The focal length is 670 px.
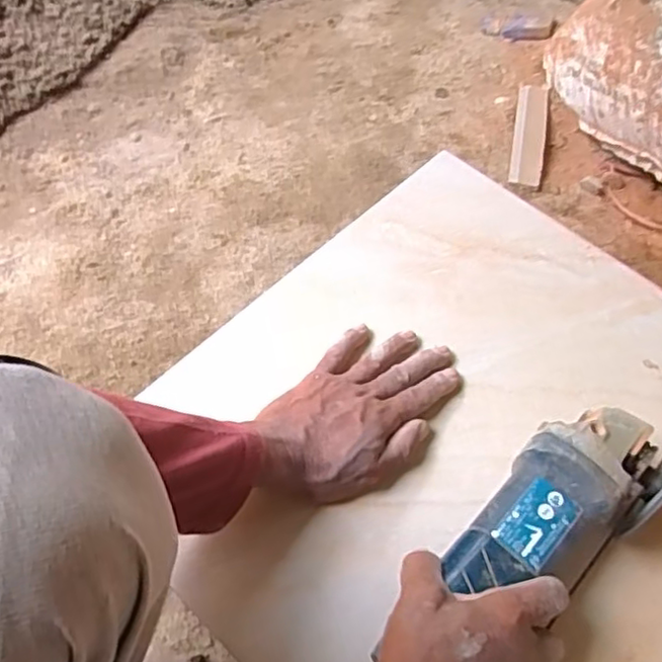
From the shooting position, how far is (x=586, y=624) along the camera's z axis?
0.48 meters

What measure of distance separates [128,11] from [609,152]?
703mm

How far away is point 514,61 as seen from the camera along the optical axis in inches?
38.36

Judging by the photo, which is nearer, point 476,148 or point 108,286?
point 108,286

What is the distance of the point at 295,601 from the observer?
478mm

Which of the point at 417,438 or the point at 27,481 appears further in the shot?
the point at 417,438

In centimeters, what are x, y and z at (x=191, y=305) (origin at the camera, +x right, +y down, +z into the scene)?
(-14.4, -2.7, 70.0)

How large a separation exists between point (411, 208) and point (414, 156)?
0.20m

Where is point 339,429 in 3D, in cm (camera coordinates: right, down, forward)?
(0.6, 7.4, 50.5)

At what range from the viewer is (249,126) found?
2.892ft

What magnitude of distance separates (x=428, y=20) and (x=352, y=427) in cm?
78.6

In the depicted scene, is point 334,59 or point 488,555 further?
point 334,59

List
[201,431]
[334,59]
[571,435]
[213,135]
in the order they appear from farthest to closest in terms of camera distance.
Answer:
[334,59] > [213,135] > [571,435] > [201,431]

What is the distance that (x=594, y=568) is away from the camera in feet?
1.65

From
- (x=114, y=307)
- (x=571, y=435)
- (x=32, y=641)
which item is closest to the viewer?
(x=32, y=641)

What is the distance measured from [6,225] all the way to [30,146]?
0.426 ft

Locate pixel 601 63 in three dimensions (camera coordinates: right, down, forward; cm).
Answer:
(34.5, -34.1, 86.0)

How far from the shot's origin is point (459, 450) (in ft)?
1.79

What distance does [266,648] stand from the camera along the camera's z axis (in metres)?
0.47

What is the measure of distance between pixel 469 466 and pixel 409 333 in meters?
0.13

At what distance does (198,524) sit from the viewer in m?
0.45

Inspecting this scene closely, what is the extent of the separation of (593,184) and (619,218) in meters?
0.06

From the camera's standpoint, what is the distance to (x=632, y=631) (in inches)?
18.82
